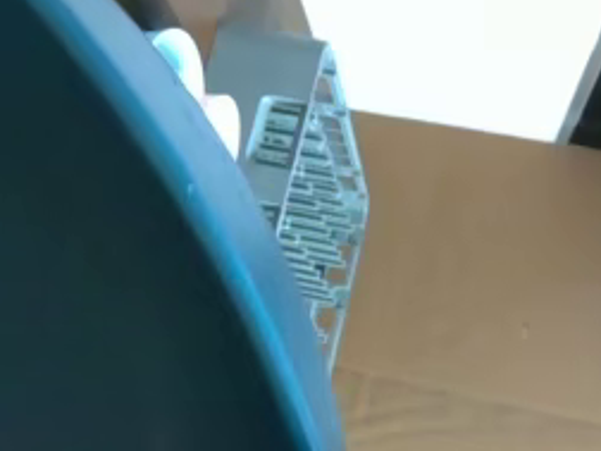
Estimate the distance between the camera and point column 67, row 335. -> 11.4 cm
Estimate the distance between the camera and point column 478, row 287. -> 116.8 cm
Estimate the distance between the camera and point column 370, row 385. -> 115.7 cm
Estimate the distance between the camera and point column 513, row 414. -> 111.6 cm
Estimate the distance between the camera and point column 497, row 361. -> 113.8 cm
Estimate the distance between the camera and point column 423, row 375. -> 114.9 cm
